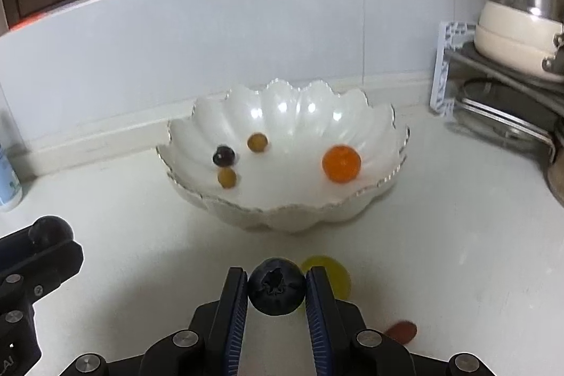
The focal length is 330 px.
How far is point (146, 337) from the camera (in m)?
0.25
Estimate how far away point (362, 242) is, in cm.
31.6
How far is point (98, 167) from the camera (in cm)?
46.6
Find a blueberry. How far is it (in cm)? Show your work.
Position in the image: (275, 286)
Opposite edges: (276, 257), (276, 316)
Apparent span = 316 - 257 = 59 px
True span ≈ 2.2 cm
Depth = focal length * true span / apparent span = 330 * 2.2 / 59 = 12.3 cm
